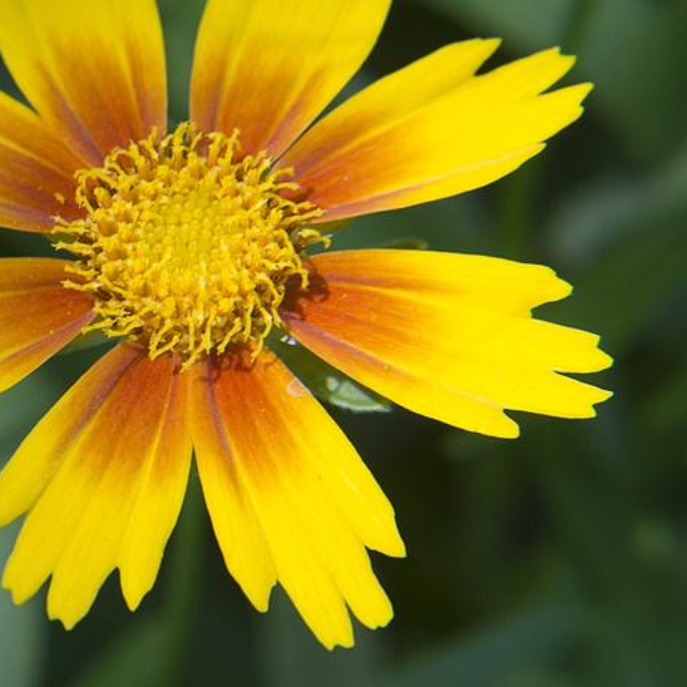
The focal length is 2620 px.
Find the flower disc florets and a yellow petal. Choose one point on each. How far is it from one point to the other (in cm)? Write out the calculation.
Flower disc florets: pixel (188, 243), depth: about 15.9 cm
Yellow petal: pixel (446, 335), depth: about 14.9 cm
Gap across the image: about 1.5 cm
Depth gap = 15.9 - 14.9 = 1.0 cm
Distance = sqrt(gap across the image^2 + depth gap^2) = sqrt(1.5^2 + 1.0^2) = 1.8 cm
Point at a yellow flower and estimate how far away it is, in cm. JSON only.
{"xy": [192, 255], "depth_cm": 15.9}
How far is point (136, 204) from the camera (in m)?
0.16
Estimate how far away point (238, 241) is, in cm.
15.8
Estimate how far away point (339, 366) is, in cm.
14.9
